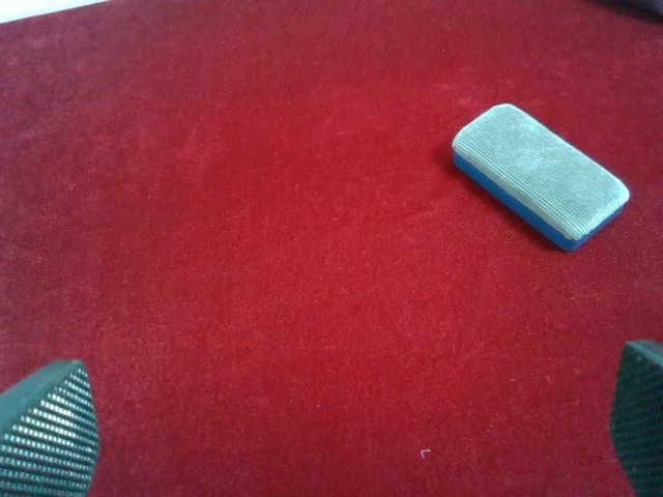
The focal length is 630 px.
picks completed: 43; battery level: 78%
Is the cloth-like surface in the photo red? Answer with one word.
Yes

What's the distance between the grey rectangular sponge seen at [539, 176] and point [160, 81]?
approx. 317 mm

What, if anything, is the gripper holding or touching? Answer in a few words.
Nothing

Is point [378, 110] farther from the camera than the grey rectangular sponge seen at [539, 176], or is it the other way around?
point [378, 110]

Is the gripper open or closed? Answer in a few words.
It is open

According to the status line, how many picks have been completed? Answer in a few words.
43 picks

